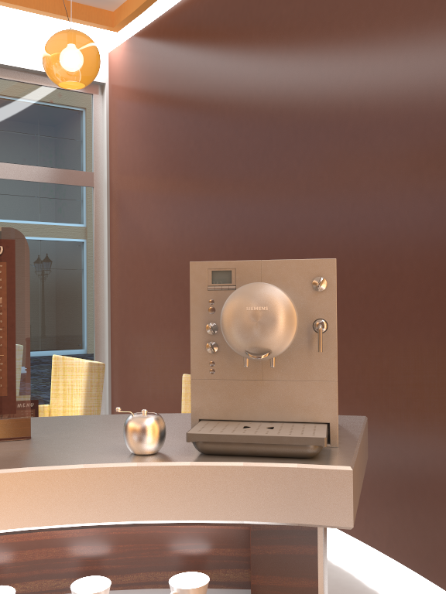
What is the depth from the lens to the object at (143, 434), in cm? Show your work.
Edge pixels: (116, 408), (160, 449)
Actual size across the line of sight ≈ 10.6 cm
Apparent size = √((160 − 116)² + (449 − 408)²) = 60 px
Focal length ≈ 690 px
Depth = focal length × actual size ÷ apparent size = 690 × 10.6 ÷ 60 = 121.9 cm
